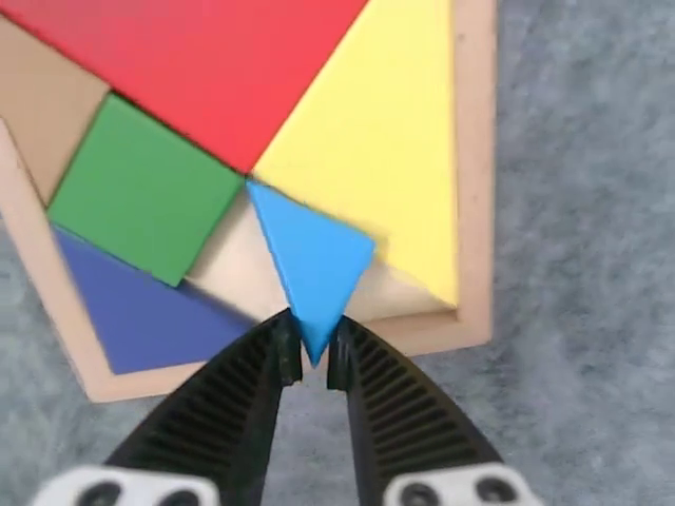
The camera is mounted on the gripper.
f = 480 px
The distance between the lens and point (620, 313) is 0.171m.
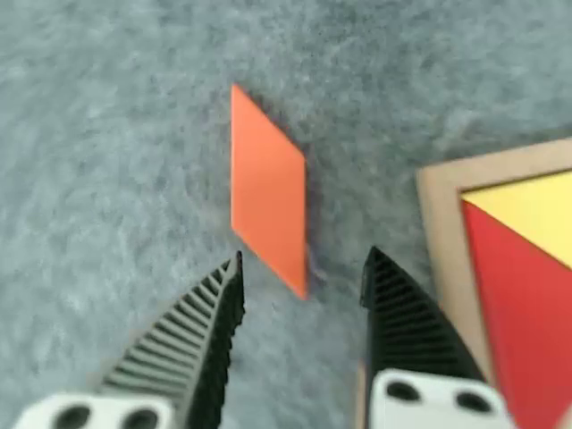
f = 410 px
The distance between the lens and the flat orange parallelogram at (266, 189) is 0.148m.
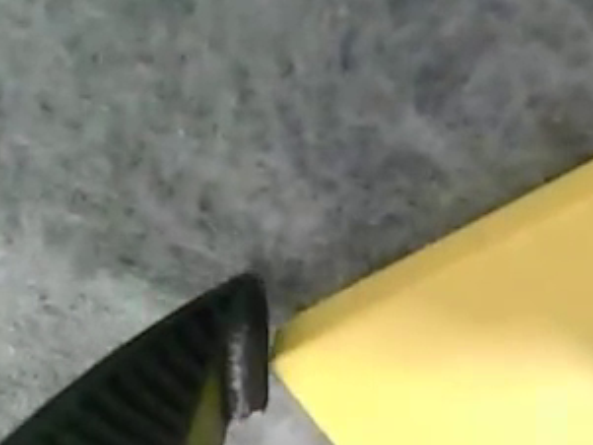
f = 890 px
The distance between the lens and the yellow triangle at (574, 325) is 0.108m.
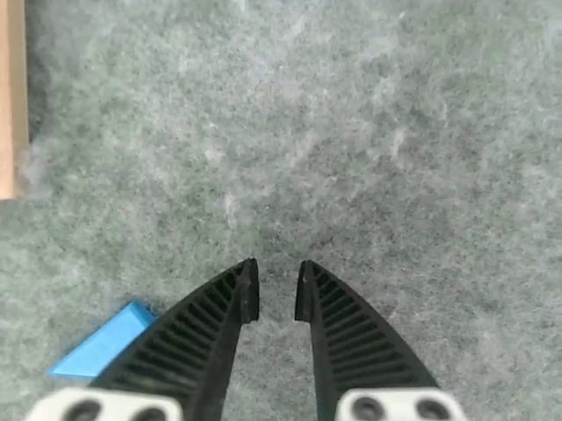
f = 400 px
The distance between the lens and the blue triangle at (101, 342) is 0.126m.
